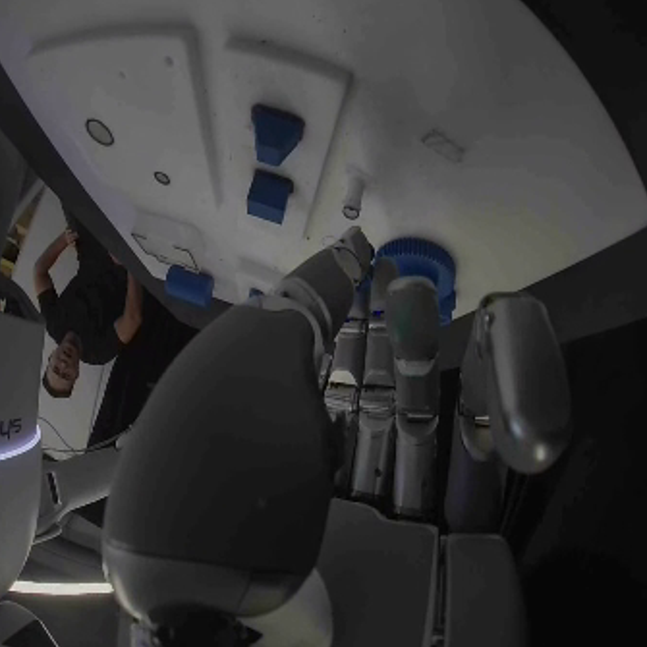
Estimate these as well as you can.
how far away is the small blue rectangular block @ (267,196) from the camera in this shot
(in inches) Somewhere near 5.0 inches.
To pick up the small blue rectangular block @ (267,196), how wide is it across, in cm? Somewhere near 1.9 centimeters.
